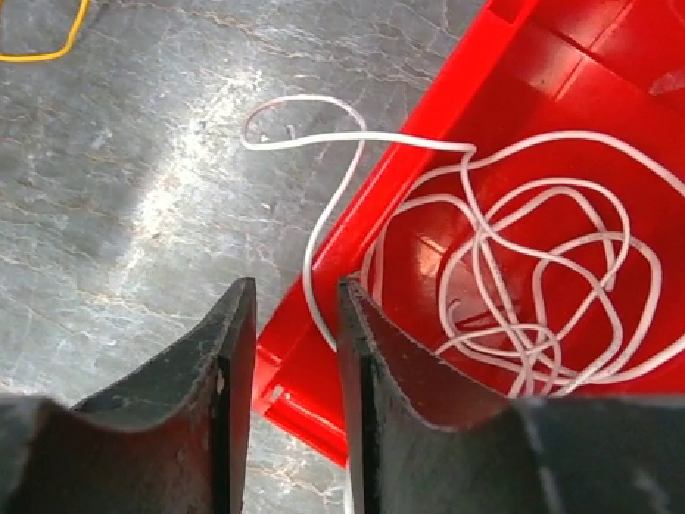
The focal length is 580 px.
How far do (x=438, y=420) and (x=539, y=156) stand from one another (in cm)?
16.4

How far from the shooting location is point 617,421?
35mm

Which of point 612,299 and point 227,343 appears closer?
point 227,343

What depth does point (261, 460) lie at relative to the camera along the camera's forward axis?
241mm

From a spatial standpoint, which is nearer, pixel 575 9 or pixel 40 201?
pixel 575 9

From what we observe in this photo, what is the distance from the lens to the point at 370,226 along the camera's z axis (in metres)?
0.142

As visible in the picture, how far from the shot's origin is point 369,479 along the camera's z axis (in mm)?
89

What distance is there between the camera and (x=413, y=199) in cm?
21.2

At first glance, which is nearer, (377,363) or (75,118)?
(377,363)

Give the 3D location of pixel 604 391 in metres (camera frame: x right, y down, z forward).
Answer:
(0.088, 0.045, 0.203)

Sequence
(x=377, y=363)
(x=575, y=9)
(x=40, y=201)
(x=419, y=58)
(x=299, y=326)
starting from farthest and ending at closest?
(x=40, y=201) > (x=419, y=58) > (x=575, y=9) > (x=299, y=326) > (x=377, y=363)

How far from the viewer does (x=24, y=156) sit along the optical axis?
0.747 feet

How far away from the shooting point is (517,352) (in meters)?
0.217

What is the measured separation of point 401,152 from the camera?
13.9 centimetres

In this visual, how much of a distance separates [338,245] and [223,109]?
10.3cm

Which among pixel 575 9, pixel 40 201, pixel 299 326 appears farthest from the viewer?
pixel 40 201

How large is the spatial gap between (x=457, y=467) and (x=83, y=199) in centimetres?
21.9

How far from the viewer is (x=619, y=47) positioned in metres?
0.179

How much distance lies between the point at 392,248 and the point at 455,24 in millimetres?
85

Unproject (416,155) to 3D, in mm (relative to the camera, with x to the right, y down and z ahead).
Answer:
(18, -24, 139)

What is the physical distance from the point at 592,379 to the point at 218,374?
0.512 feet

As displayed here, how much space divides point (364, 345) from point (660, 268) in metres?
0.148

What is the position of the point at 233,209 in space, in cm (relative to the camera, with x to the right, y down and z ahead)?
(-4.3, -1.9, 22.5)
